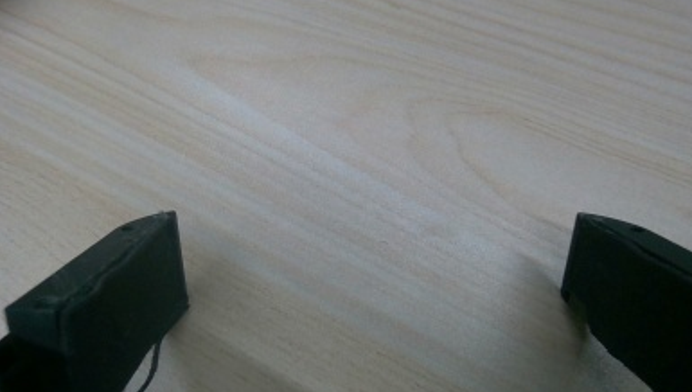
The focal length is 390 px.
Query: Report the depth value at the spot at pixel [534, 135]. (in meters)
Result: About 0.119 m from the camera.
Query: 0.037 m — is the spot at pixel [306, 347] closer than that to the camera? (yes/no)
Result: no
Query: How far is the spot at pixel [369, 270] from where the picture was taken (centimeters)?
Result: Close to 10.0 cm.
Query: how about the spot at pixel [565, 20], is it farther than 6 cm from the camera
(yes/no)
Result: yes
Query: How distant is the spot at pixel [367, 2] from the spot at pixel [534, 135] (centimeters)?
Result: It comes to 7.7 cm.
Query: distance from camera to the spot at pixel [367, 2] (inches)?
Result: Around 5.7 in.
